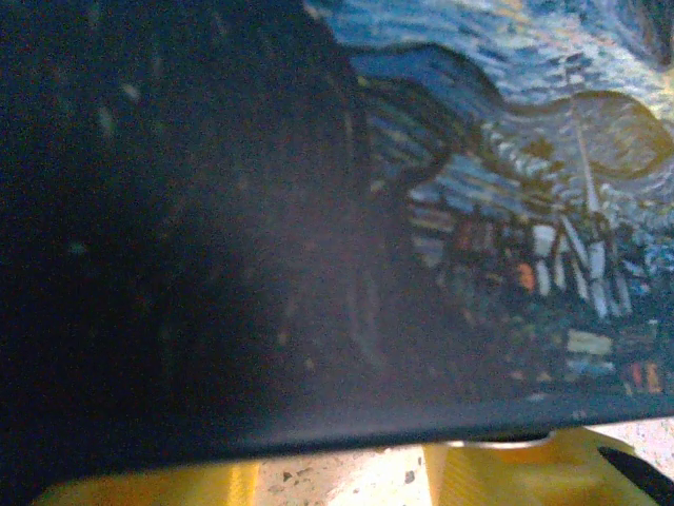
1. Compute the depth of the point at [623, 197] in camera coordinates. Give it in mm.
approx. 55 mm
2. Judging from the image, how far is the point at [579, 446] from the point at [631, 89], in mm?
approx. 57 mm
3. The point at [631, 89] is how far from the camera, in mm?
approx. 65 mm
